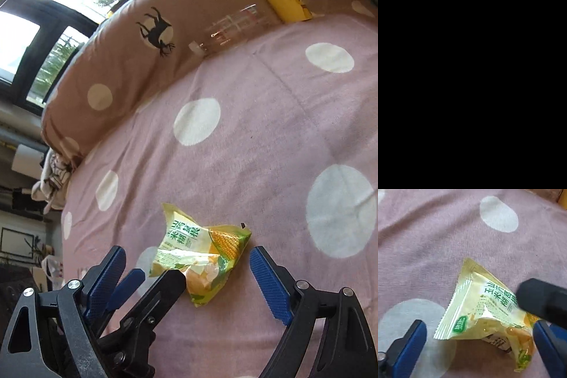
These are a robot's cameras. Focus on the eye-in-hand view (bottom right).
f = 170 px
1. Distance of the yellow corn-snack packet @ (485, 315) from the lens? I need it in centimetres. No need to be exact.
12 cm
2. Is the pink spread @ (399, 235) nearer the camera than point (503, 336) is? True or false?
False
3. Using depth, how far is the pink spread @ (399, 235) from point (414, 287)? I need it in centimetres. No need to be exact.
6 cm
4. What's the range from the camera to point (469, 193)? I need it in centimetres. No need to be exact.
23 cm
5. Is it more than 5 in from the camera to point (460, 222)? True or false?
True
